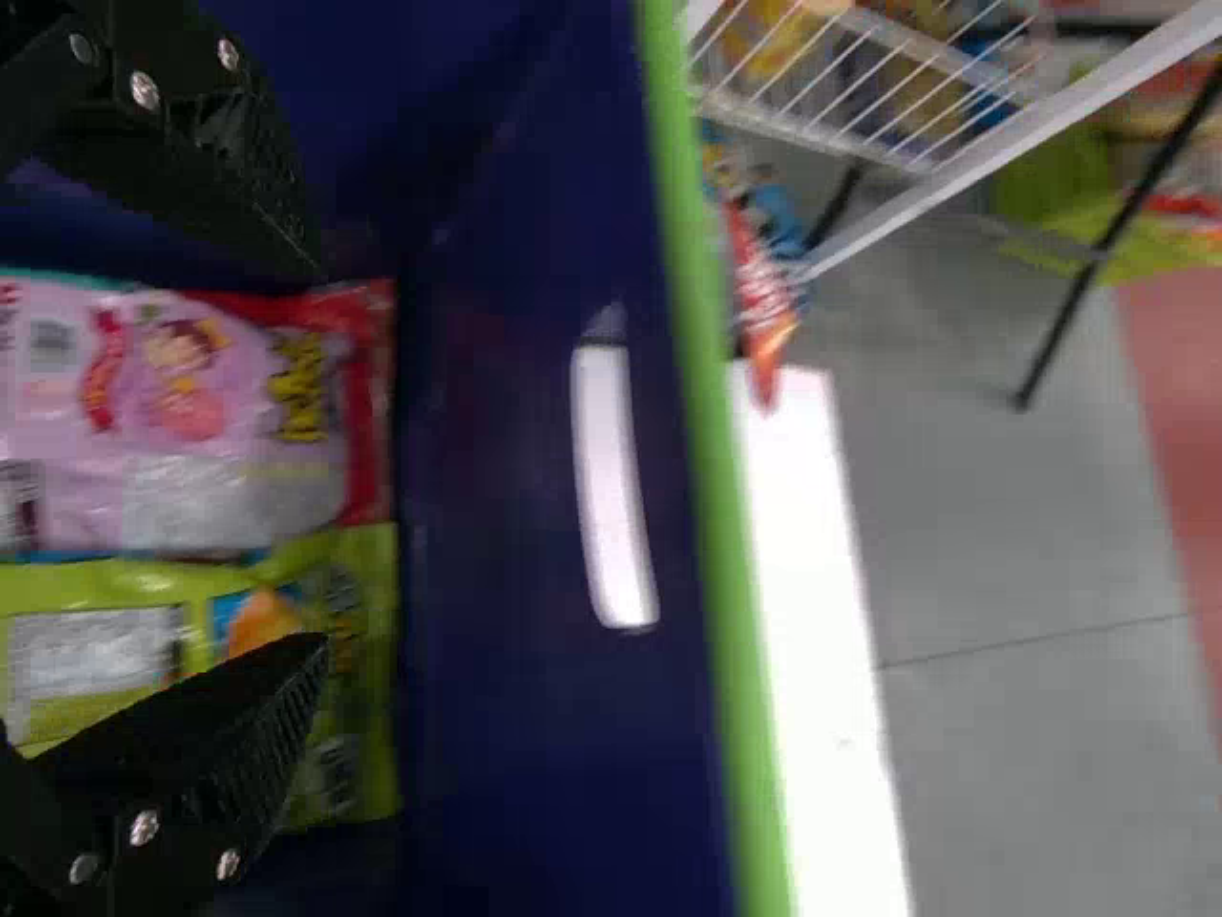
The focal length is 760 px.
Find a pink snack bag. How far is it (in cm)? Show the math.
Position in the image: (172, 425)
Opposite edges: (175, 293), (175, 549)
Span in pixels = 549 - 293 = 256 px
Real span ≈ 13.0 cm
Depth = focal length * real span / span in pixels = 760 * 13.0 / 256 = 38.6 cm
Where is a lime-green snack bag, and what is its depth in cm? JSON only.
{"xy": [96, 631], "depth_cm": 32.5}
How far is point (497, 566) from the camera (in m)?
0.329
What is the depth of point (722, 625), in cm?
20.6
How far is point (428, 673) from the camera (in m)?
0.397
